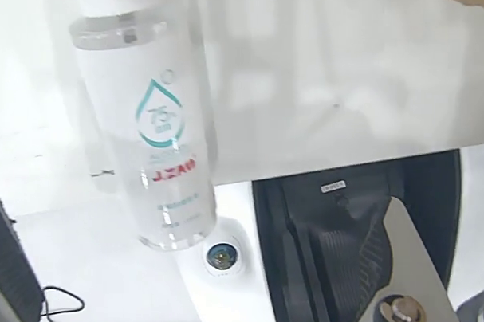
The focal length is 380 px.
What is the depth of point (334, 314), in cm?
68.4
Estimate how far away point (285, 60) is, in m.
0.155
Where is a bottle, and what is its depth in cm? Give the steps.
Location: (132, 40)
Edges: (75, 48), (187, 22)
Span in pixels = √((187 − 75)² + (48 − 22)²) = 115 px
Physical span ≈ 3.6 cm
Depth = focal length × physical span ÷ span in pixels = 380 × 3.6 ÷ 115 = 11.9 cm
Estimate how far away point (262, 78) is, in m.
0.159
